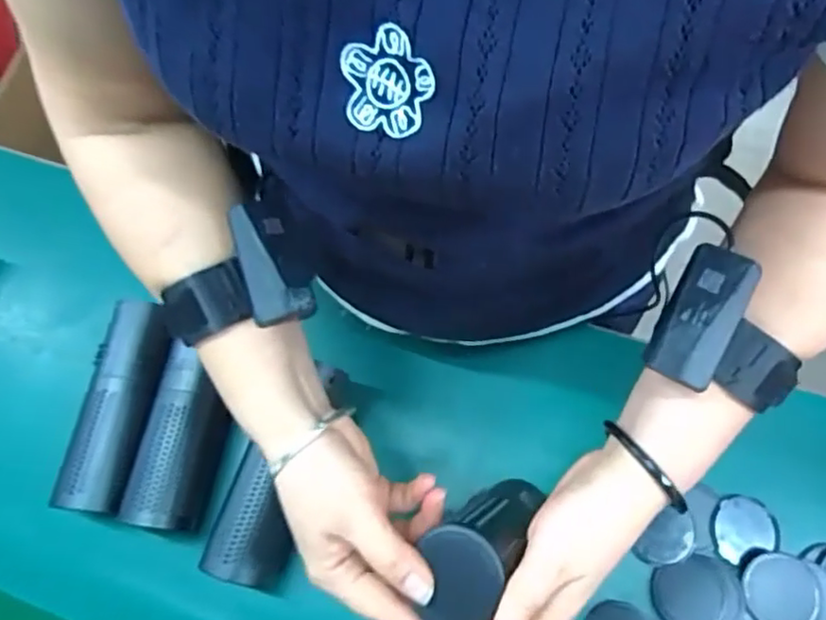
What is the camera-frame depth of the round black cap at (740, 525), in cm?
47.8
